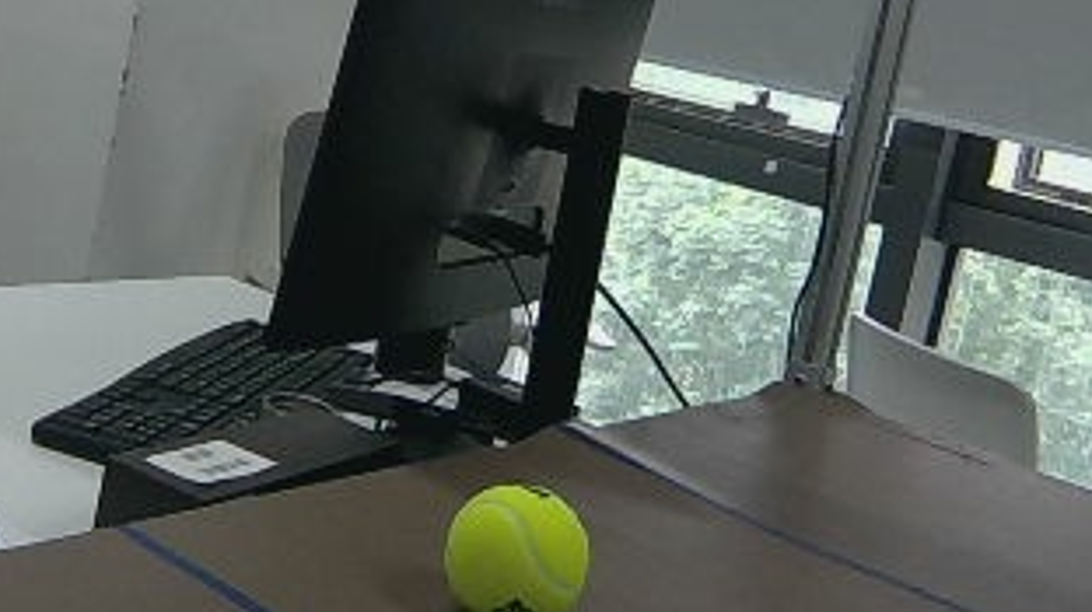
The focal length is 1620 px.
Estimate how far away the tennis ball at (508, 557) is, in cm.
76.4
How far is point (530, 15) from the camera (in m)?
1.246
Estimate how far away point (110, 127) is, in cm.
242.7
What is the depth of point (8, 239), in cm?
253.5
